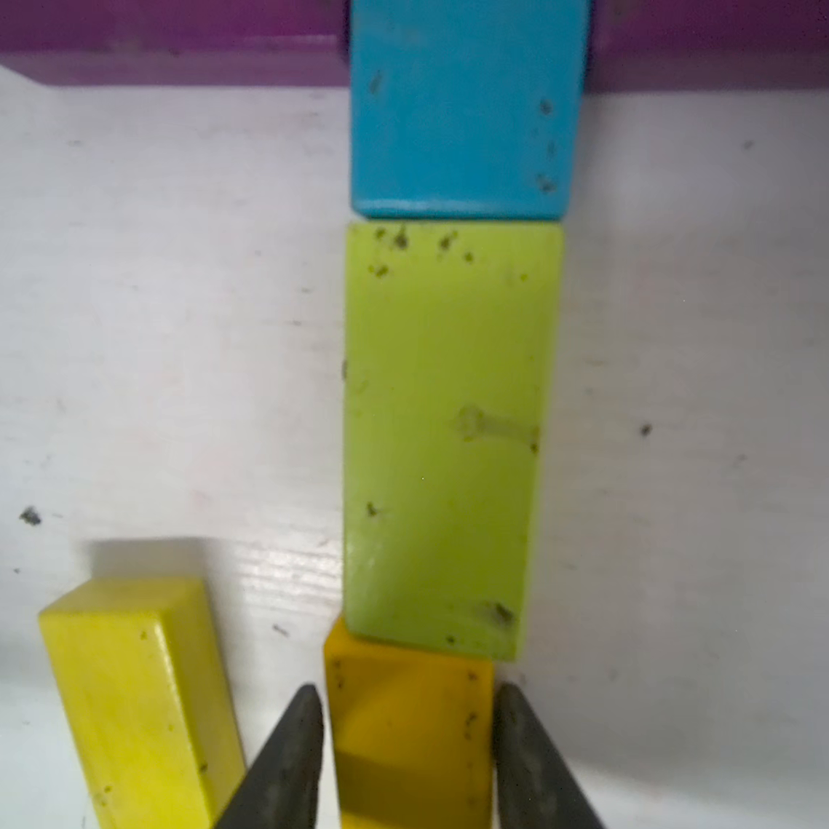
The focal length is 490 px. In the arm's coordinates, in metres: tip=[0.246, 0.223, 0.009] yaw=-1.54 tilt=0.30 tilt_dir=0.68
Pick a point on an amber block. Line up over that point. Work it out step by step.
Amber block: pixel (411, 772)
Spot straight below the gripper: (399, 713)
Error right in the picture: about 0.004 m
Error up in the picture: about -0.003 m
Picture right, in the arm's axes = (cos(yaw), sin(yaw)) = (cos(-1.54), sin(-1.54)) = (0.031, -1.000)
Picture up, in the arm's axes = (-sin(yaw), cos(yaw)) = (1.000, 0.031)
Move = error right * picture right + error up * picture up = 0.004 * (0.031, -1.000) + (-0.003) * (1.000, 0.031) = (-0.003, -0.004) m
Target = tip + move = (0.246, 0.223) + (-0.003, -0.004) = (0.243, 0.219) m
Length of the move = sqrt((-0.003)^2 + (-0.004)^2) = 0.005 m
Lined up before moving (within 0.02 m)? 0.005 < 0.02, so yes
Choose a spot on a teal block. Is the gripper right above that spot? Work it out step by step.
Teal block: pixel (459, 114)
Spot straight below the gripper: (399, 713)
Error right in the picture: about 0.009 m
Error up in the picture: about 0.093 m
Picture right, in the arm's axes = (cos(yaw), sin(yaw)) = (cos(-1.54), sin(-1.54)) = (0.031, -1.000)
Picture up, in the arm's axes = (-sin(yaw), cos(yaw)) = (1.000, 0.031)
Move = error right * picture right + error up * picture up = 0.009 * (0.031, -1.000) + 0.093 * (1.000, 0.031) = (0.093, -0.006) m
Target = tip + move = (0.246, 0.223) + (0.093, -0.006) = (0.339, 0.217) m
Length of the move = sqrt(0.093^2 + (-0.006)^2) = 0.093 m
Lined up (within 0.02 m)? 0.093 >= 0.02, so no
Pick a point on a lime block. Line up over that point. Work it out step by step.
Lime block: pixel (445, 437)
Spot straight below the gripper: (399, 713)
Error right in the picture: about 0.009 m
Error up in the picture: about 0.054 m
Picture right, in the arm's axes = (cos(yaw), sin(yaw)) = (cos(-1.54), sin(-1.54)) = (0.031, -1.000)
Picture up, in the arm's axes = (-sin(yaw), cos(yaw)) = (1.000, 0.031)
Move = error right * picture right + error up * picture up = 0.009 * (0.031, -1.000) + 0.054 * (1.000, 0.031) = (0.054, -0.007) m
Target = tip + move = (0.246, 0.223) + (0.054, -0.007) = (0.300, 0.216) m
Length of the move = sqrt(0.054^2 + (-0.007)^2) = 0.054 m
Lined up before moving (within 0.02 m)? 0.054 >= 0.02, so no
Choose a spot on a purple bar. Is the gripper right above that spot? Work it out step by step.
Purple bar: pixel (151, 38)
Spot straight below the gripper: (399, 713)
Error right in the picture: about -0.035 m
Error up in the picture: about 0.105 m
Picture right, in the arm's axes = (cos(yaw), sin(yaw)) = (cos(-1.54), sin(-1.54)) = (0.031, -1.000)
Picture up, in the arm's axes = (-sin(yaw), cos(yaw)) = (1.000, 0.031)
Move = error right * picture right + error up * picture up = -0.035 * (0.031, -1.000) + 0.105 * (1.000, 0.031) = (0.104, 0.038) m
Target = tip + move = (0.246, 0.223) + (0.104, 0.038) = (0.350, 0.261) m
Length of the move = sqrt(0.104^2 + 0.038^2) = 0.111 m
Lined up (within 0.02 m)? 0.111 >= 0.02, so no
